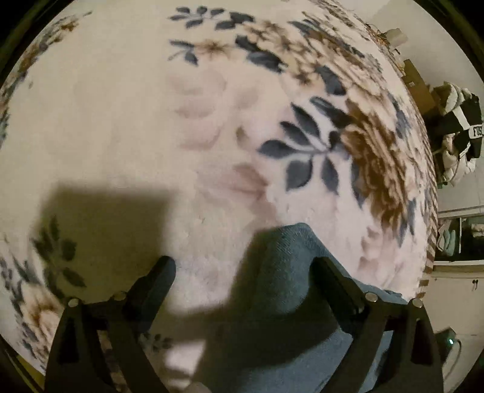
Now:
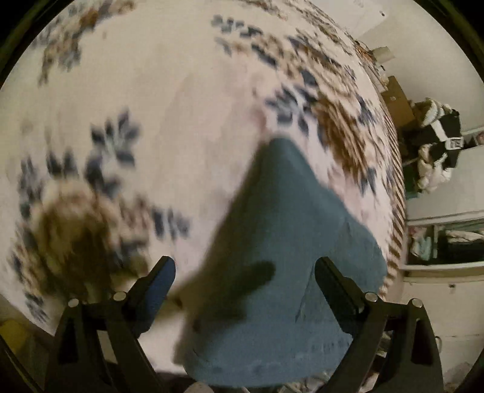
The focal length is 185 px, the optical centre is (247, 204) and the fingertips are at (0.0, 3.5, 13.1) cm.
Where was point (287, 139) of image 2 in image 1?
[300, 222]
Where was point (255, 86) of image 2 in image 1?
[241, 117]
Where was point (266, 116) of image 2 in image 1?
[265, 178]
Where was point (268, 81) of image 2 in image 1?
[266, 100]
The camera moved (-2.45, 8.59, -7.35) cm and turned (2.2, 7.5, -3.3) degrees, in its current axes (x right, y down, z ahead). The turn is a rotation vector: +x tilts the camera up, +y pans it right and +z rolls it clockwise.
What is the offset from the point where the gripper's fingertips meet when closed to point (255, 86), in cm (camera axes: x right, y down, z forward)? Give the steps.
In image 1: (241, 117)
Lens distortion: too large to triangulate
Depth ≈ 18.6 cm
Right of the camera ≈ 1.0 cm
Down from the camera ≈ -13.9 cm
Offset = (right, down, depth) - fingertips = (1.0, -13.9, 18.6) - (0.0, 3.5, 13.1) = (1.0, -17.4, 5.5) cm
Would closing now pinch that exact spot? no
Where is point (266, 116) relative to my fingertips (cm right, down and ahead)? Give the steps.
In image 1: (265, 178)
Lens distortion: too large to triangulate
Depth ≈ 18.7 cm
Right of the camera ≈ 2.2 cm
Down from the camera ≈ -9.7 cm
Offset = (right, down, depth) - fingertips = (2.2, -9.7, 18.7) - (0.0, 3.5, 13.1) = (2.2, -13.2, 5.6) cm
Would closing now pinch that exact spot? no
